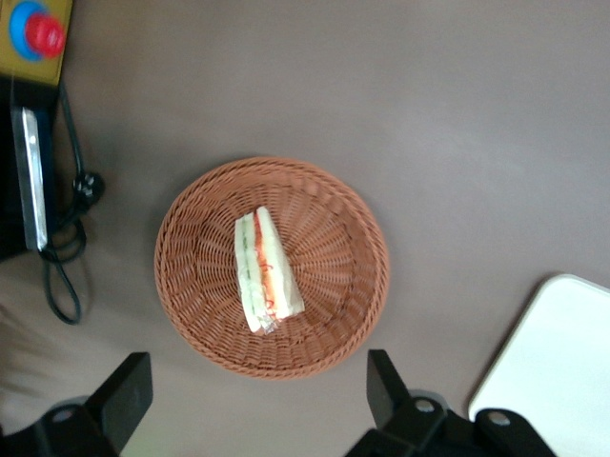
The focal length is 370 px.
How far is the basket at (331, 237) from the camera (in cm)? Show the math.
Actual size ≈ 29.3 cm
Edge pixels: (154, 268), (388, 268)
Size in pixels = 388 - 154 = 234 px
Depth = focal length · actual size / size in pixels = 370 · 29.3 / 234 = 46.3 cm
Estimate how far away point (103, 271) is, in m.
0.531
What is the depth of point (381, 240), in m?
0.448
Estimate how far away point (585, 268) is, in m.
0.496
